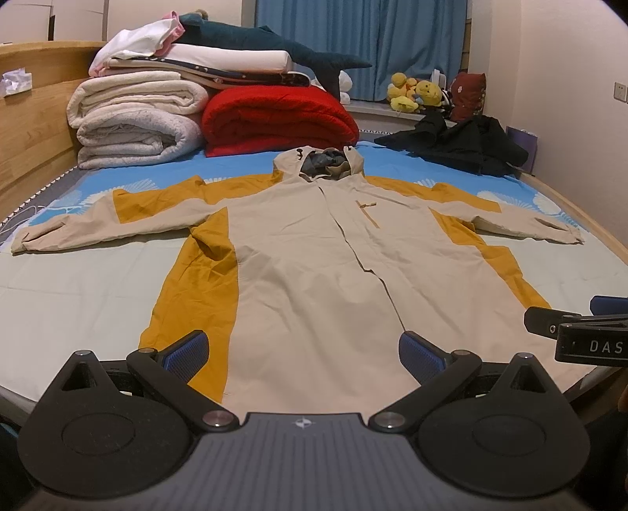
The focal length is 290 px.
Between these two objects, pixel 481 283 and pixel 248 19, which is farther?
pixel 248 19

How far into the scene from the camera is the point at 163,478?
3.7cm

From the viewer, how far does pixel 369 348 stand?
0.319 meters

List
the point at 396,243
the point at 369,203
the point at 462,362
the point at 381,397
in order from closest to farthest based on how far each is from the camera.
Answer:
1. the point at 462,362
2. the point at 381,397
3. the point at 396,243
4. the point at 369,203

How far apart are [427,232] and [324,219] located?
21.8 centimetres

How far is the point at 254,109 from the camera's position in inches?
35.31

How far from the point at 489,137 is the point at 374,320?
45.43 inches

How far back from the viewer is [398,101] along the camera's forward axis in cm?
140.9

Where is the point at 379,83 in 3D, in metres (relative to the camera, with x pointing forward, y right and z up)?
(1.879, 0.568, 1.381)

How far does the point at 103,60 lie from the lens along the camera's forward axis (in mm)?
747

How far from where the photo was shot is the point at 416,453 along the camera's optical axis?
4.8 cm

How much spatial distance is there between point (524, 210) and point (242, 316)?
896 mm

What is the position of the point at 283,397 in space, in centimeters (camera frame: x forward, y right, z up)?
(27.2, -2.3, -13.7)

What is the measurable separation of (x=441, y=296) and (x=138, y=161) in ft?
3.529

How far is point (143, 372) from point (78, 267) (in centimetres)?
52.9

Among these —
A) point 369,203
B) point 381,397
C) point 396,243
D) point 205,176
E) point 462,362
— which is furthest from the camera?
point 205,176

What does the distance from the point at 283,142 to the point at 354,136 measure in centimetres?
27.1

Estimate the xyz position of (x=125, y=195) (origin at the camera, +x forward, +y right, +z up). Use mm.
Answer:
(595, -440, 164)

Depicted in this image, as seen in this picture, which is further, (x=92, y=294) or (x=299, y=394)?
(x=92, y=294)

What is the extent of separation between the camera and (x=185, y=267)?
0.426 meters

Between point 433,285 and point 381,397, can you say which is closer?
point 381,397

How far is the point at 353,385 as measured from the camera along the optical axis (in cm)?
28.3

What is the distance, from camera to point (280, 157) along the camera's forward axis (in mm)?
743
